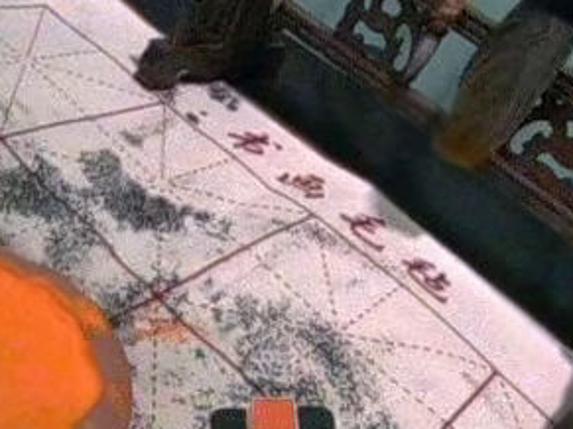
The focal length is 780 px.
How far back from the lens is the spot at column 331, row 402 in metres?
0.270 metres.
What is the distance between the spot at column 392, row 215 and the spot at column 416, row 392, measured point to point in metres?
0.113 metres.
Tell me if the spot at column 239, row 28 is farther away than the spot at column 416, row 392.
Yes.
Quick one: depth of the spot at column 140, row 40 in metres?
0.428 metres.
What's the distance between the spot at column 316, row 178 and the spot at column 331, row 402 in metres?
0.140 metres.
Tell me the depth offset from the spot at column 392, row 215 to the spot at column 363, row 130. In metres, please.
0.063 metres.
Estimate how far the spot at column 140, row 40 lies from the spot at column 239, row 28 in the physical scene. In metres, please.
0.061 metres.
So how far away from us is the spot at column 316, row 178 in this picture in metres?
0.384 metres.
